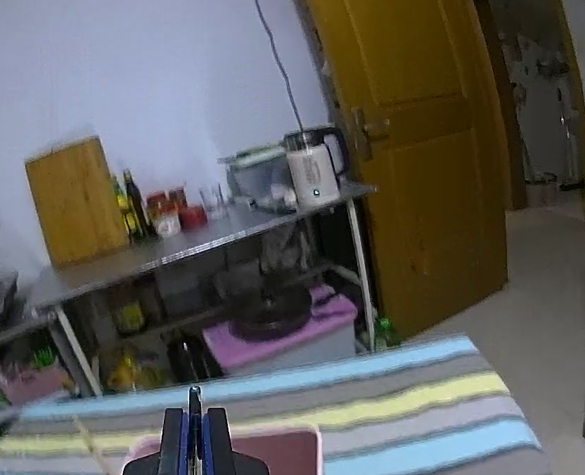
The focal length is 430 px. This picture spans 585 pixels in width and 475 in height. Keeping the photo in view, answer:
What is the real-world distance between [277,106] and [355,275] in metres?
0.761

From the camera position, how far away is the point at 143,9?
1.494m

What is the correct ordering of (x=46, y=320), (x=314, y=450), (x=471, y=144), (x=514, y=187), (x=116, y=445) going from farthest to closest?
(x=514, y=187) → (x=471, y=144) → (x=46, y=320) → (x=116, y=445) → (x=314, y=450)

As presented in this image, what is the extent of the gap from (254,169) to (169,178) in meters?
0.348

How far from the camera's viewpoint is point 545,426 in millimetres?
1172

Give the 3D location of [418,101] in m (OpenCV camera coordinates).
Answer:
(0.523, -0.551, 1.638)

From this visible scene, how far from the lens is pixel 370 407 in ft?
1.626

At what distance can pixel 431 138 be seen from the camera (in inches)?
66.63

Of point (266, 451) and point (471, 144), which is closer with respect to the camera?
point (266, 451)

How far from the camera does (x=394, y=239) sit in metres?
1.683

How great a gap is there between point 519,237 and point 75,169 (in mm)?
2576

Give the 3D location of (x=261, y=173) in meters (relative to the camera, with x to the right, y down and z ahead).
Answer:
(-0.108, -0.232, 1.574)

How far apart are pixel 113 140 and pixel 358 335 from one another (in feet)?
3.944

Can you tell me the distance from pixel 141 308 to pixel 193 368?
1.086 feet

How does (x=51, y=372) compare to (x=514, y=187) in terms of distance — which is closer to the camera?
(x=51, y=372)

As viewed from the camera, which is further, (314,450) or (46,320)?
(46,320)

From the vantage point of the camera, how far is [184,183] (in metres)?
1.669

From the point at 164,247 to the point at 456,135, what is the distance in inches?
50.89

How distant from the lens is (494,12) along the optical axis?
2933 mm

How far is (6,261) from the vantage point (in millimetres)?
1420

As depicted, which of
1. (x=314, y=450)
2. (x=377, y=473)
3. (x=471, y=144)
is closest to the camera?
(x=314, y=450)

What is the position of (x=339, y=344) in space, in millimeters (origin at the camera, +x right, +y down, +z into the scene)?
(177, 376, 1520)

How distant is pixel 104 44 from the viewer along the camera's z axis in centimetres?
146.0
